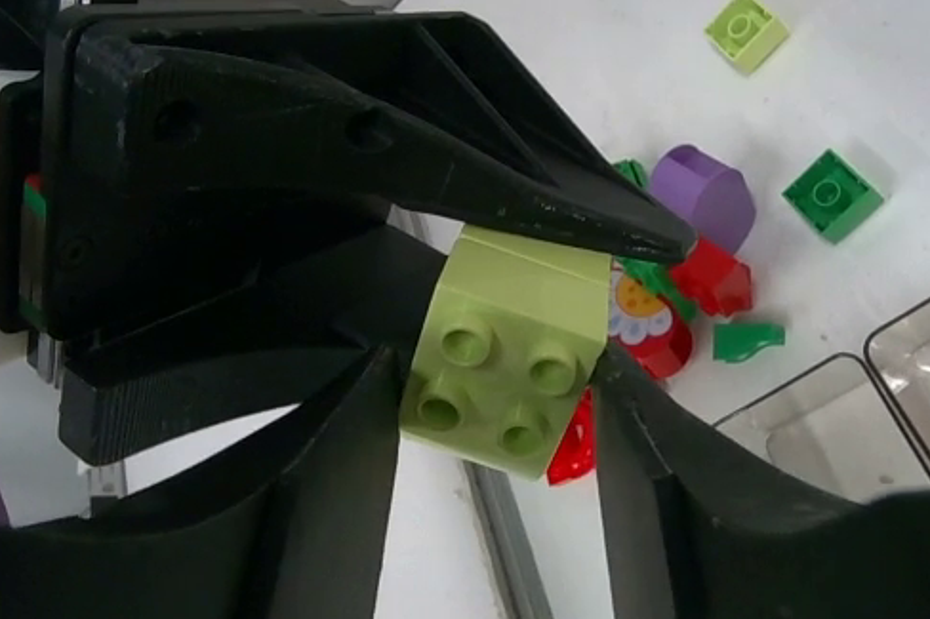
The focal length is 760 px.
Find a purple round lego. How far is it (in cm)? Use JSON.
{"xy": [696, 187], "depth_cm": 36.2}
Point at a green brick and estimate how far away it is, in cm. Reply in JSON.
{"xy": [831, 197], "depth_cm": 36.0}
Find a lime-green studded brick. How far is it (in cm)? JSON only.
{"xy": [513, 336], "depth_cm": 13.5}
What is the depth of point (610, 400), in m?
0.11
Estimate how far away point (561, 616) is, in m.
0.43
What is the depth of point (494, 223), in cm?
15.4
